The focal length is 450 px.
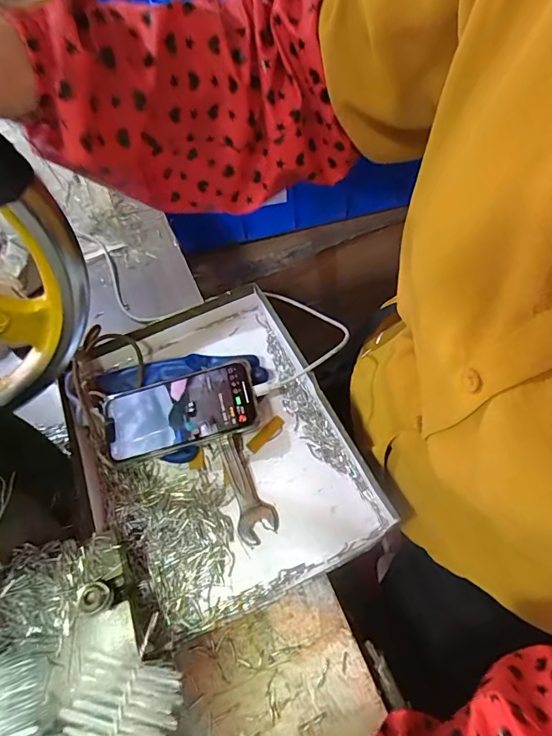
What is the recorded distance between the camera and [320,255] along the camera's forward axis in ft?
3.212

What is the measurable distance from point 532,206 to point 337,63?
0.156 m

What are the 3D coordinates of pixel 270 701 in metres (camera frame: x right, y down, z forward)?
(-0.004, 0.246, 0.333)

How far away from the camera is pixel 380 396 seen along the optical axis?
443 mm

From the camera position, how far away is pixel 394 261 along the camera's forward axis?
107.4 cm

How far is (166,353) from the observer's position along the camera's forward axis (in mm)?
506

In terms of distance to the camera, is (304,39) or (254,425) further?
(254,425)

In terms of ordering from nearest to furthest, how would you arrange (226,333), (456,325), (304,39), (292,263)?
(456,325), (304,39), (226,333), (292,263)

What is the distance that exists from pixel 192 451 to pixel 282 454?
0.085m

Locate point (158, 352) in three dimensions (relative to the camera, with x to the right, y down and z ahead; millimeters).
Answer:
(-131, -17, 504)

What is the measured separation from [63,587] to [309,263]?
79.9 centimetres

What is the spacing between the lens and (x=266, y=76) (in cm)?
28.8

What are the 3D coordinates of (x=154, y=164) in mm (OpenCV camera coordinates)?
(-83, -140, 309)

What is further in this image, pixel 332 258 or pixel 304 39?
pixel 332 258

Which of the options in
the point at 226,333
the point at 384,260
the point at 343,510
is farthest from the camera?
the point at 384,260

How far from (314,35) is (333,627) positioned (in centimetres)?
41.7

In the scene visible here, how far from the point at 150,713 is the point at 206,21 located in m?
0.401

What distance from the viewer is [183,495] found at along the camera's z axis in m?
0.413

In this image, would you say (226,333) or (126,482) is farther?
(226,333)

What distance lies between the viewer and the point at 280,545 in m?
0.382

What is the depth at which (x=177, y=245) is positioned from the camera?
1.980 ft

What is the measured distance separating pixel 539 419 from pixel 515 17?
18.3cm

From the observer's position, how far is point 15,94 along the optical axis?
209 mm
